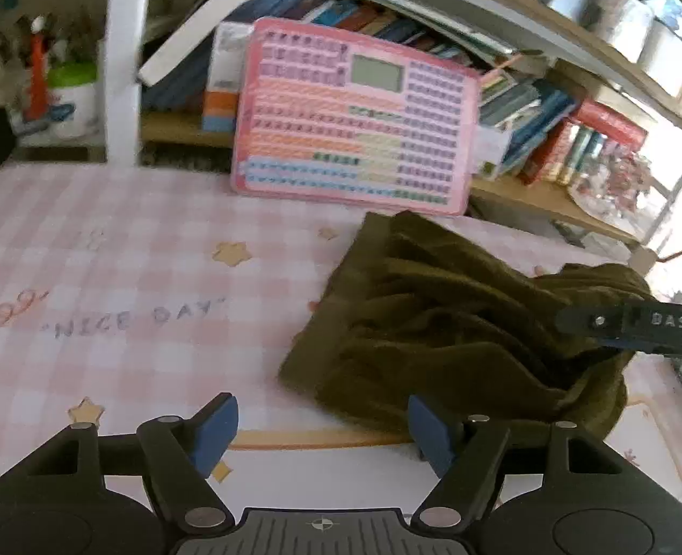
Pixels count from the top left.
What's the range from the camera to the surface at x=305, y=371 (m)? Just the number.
0.280

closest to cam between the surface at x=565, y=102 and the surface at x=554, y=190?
surface at x=565, y=102

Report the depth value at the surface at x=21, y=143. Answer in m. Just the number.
0.416

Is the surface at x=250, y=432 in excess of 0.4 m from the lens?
no

